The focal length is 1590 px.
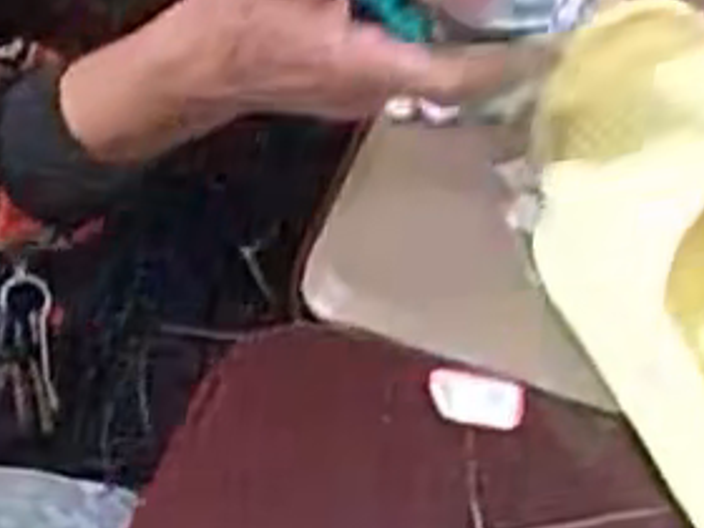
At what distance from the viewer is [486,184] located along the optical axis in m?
0.709

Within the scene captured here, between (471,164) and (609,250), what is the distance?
9.7 cm

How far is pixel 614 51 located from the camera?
675 mm

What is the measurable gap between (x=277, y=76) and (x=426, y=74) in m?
0.059

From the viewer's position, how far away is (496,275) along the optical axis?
0.712 m

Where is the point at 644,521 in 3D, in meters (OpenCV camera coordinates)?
(0.113, 0.099, 0.612)

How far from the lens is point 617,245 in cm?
64.2

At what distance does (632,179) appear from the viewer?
634 millimetres

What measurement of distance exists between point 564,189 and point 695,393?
0.099 meters

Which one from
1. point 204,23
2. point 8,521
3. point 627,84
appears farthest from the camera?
point 8,521

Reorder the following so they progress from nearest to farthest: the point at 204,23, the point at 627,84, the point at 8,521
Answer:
1. the point at 204,23
2. the point at 627,84
3. the point at 8,521

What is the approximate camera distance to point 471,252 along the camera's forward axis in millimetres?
710

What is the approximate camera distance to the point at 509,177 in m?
0.703

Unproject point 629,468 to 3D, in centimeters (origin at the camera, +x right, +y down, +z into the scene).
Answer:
(10.8, 8.0, 62.2)

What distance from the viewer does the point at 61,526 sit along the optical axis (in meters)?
1.396

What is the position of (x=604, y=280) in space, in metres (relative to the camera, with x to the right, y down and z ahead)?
(0.102, 0.007, 0.650)

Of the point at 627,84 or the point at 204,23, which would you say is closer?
the point at 204,23

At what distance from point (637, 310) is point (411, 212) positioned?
0.395 feet

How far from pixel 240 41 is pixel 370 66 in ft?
0.168

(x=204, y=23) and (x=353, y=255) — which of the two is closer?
(x=204, y=23)

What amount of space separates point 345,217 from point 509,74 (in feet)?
0.494

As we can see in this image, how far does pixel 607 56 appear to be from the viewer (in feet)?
2.215
